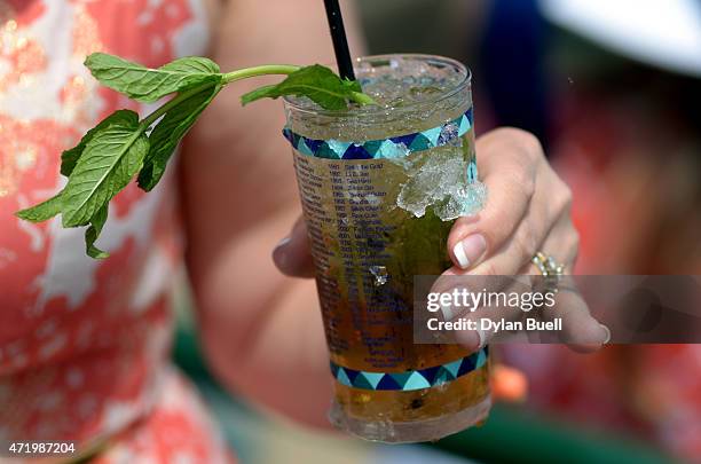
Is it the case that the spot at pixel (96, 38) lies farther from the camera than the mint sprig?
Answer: yes
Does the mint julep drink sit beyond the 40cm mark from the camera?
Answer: yes
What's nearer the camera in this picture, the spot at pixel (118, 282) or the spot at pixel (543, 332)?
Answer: the spot at pixel (543, 332)
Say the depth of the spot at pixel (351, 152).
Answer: 53.3cm
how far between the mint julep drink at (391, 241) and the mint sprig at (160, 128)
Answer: 9.0cm
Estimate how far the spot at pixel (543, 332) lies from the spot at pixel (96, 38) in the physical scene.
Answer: 23.5cm
